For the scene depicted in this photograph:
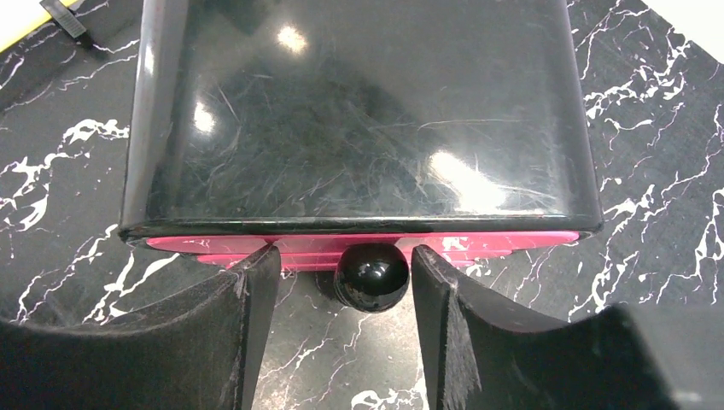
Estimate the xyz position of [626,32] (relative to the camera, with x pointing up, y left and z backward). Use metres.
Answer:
(0.186, -0.279, -0.387)

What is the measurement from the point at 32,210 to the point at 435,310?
34.0 centimetres

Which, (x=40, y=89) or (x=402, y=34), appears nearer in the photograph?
(x=402, y=34)

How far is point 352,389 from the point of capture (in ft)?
0.935

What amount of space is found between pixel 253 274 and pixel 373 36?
0.099 meters

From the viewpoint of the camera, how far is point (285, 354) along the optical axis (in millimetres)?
285

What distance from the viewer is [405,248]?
0.165 meters

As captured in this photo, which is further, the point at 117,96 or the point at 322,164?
the point at 117,96

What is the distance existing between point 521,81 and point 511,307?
0.099 meters

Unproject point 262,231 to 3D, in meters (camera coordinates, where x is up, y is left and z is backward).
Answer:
(-0.008, 0.035, -0.128)

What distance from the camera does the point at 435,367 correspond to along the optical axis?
3.92 inches

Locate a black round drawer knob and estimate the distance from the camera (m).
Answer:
(370, 276), 0.145 m

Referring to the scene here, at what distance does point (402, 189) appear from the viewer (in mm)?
132

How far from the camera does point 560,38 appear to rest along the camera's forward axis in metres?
0.152

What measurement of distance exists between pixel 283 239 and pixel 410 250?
0.193ft

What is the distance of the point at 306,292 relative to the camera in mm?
297

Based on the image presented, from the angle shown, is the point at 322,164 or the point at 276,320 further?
the point at 276,320

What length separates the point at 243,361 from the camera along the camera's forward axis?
103mm
